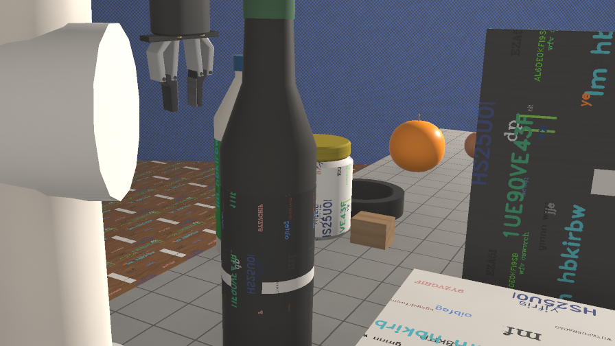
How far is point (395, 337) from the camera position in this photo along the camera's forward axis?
36.1 cm

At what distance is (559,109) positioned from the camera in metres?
0.401

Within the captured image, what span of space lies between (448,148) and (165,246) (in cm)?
188.3

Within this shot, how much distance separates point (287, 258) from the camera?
1.124 feet

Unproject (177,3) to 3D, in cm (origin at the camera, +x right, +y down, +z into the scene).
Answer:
(-14.5, -18.9, 64.0)

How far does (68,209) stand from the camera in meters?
0.240

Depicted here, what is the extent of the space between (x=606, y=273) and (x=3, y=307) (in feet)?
1.278

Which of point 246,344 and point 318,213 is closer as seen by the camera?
point 246,344

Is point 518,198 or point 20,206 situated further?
point 518,198

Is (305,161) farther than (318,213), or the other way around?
(318,213)

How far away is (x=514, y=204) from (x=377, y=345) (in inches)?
6.17

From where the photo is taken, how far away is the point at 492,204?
16.94 inches

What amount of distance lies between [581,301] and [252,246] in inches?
10.21

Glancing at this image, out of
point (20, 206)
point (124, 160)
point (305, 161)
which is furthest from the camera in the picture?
point (305, 161)

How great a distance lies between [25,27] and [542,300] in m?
0.371

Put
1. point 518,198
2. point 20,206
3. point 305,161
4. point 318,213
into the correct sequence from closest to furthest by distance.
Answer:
point 20,206 → point 305,161 → point 518,198 → point 318,213

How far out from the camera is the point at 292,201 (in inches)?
13.18

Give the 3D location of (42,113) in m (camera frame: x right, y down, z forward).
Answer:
(-0.097, -0.022, 0.211)

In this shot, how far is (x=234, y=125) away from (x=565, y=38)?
234 mm

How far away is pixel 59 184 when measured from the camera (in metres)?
0.226

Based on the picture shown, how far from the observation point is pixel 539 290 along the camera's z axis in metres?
0.436

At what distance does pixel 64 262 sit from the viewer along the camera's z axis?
0.243 meters

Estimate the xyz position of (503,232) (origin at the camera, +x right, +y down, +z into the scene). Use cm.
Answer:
(14.8, 4.5, 43.3)
